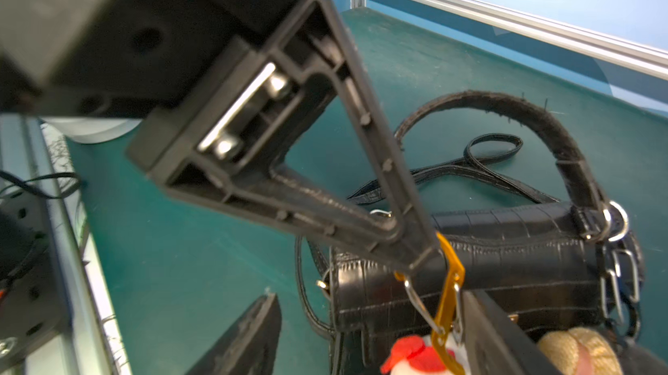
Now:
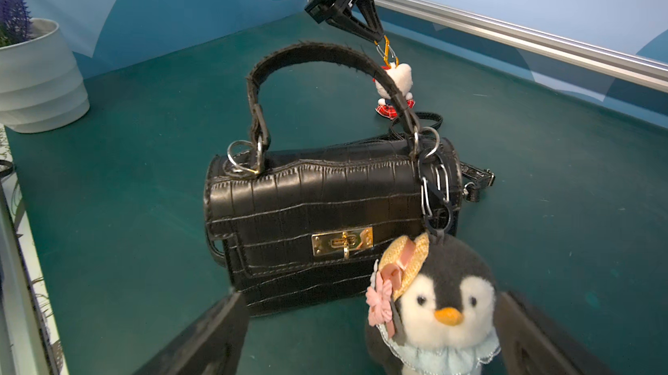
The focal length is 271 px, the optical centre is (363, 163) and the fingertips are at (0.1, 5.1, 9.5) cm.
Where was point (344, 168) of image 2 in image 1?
[498, 248]
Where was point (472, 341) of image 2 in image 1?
out of view
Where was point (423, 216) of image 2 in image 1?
[602, 314]
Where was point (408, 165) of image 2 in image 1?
[576, 246]
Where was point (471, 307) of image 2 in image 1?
out of view
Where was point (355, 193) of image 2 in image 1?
[509, 278]
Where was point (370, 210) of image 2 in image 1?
[522, 298]
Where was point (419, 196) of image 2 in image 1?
[591, 287]
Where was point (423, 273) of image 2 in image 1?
out of view
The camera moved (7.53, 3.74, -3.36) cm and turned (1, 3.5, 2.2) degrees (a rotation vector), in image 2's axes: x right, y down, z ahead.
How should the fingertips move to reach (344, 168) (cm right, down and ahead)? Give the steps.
In image 1: (498, 248)
Lens distortion: small
Corrected for the turn = (498, 248) rotated by (-1, -3.5, -2.2) degrees = (482, 246)
Disparity in x = 482 - 344 = 138 px
Pixels from centre = 482 - 363 = 119 px
Depth = (focal length * move right - pixels from centre * move ahead) / disparity = (271 * 7.53 - 119 * (-3.36)) / 138 = (2040.63 - (-399.84)) / 138 = 2440.47 / 138 = 17.7 cm
Right of the camera = (x - centre x) * depth / focal length = (344 - 363) * 17.7 / 271 = -1.2 cm
Down from the camera = (y - centre y) * depth / focal length = (168 - 163) * 17.7 / 271 = 0.3 cm
From the fingertips = (right, down, depth) - fingertips = (-1.2, 0.3, 17.7) - (0.1, 5.1, 9.5) = (-1.3, -4.8, 8.2) cm
Would the fingertips close on that exact spot? no
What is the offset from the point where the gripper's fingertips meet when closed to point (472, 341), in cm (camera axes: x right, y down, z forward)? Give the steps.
In image 1: out of view, so can't triangulate
Estimated depth ~ 15.3 cm
Right of the camera ~ 6.2 cm
Down from the camera ~ 9.4 cm
From the fingertips = (right, down, depth) - fingertips = (6.2, 9.4, 15.3) - (0.1, 5.1, 9.5) = (6.1, 4.3, 5.8) cm
Would the fingertips close on that exact spot? no
